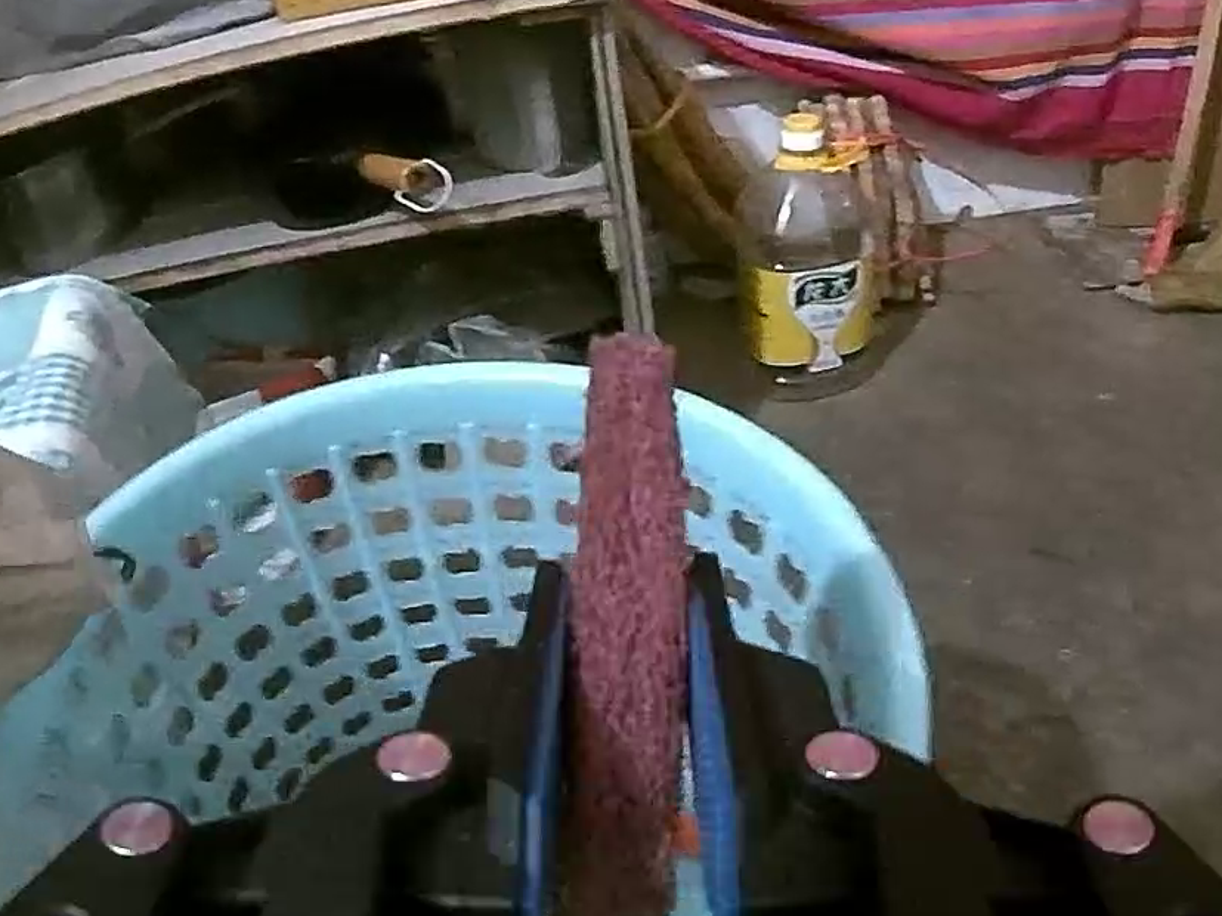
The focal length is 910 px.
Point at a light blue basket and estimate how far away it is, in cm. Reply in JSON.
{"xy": [350, 538], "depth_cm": 31.9}
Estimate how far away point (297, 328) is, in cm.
103.2
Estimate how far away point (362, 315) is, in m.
1.041
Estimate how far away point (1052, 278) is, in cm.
128.0
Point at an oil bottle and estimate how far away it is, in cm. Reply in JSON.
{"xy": [803, 232], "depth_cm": 102.5}
